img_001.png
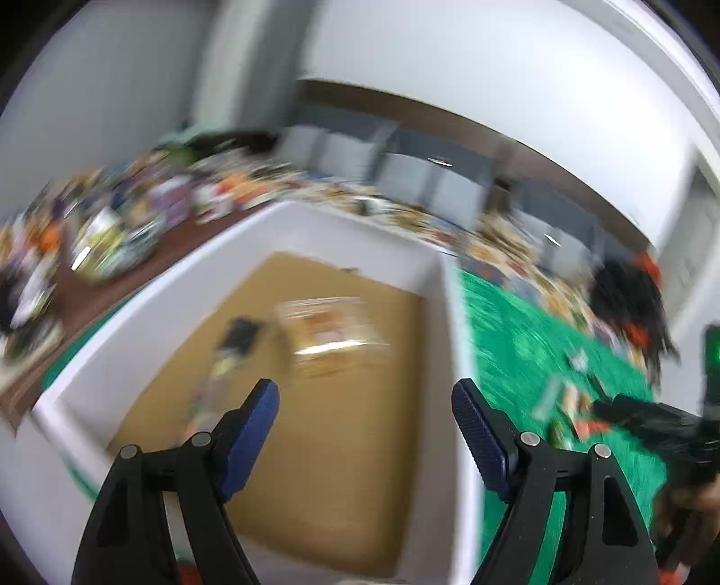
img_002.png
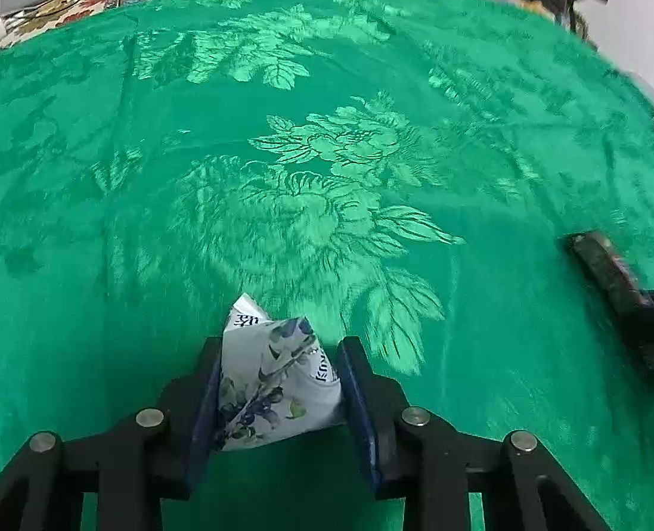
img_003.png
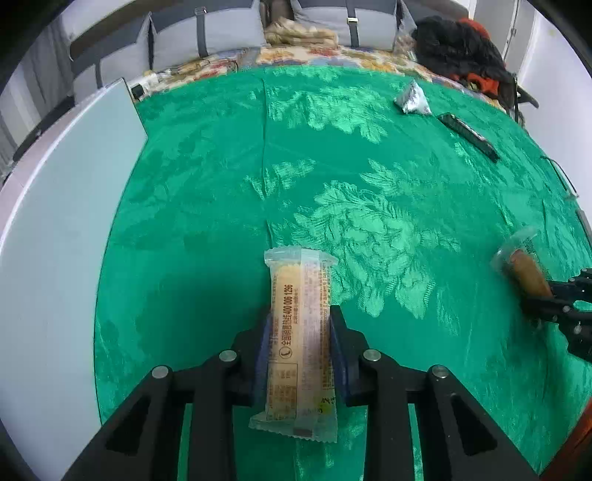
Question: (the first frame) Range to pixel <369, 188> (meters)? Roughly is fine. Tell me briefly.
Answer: Pixel <369, 188> sits about 1.25 m away.

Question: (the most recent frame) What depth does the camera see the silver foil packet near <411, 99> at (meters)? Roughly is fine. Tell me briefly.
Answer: It's about 0.22 m away.

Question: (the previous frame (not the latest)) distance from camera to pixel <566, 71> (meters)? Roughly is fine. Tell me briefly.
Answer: Pixel <566, 71> sits about 0.33 m away.

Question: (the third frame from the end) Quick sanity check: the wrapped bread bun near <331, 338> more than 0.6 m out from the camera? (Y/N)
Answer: N

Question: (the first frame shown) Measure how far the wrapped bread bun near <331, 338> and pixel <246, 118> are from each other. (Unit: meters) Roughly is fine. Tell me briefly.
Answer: roughly 1.68 m

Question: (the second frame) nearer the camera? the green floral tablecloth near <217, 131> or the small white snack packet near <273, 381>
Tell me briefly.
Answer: It looks like the small white snack packet is nearer.

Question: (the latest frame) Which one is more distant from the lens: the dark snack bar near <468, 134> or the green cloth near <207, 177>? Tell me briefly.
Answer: Farther: the dark snack bar

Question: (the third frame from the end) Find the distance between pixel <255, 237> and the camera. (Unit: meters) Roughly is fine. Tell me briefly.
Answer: The depth is 0.36 m.

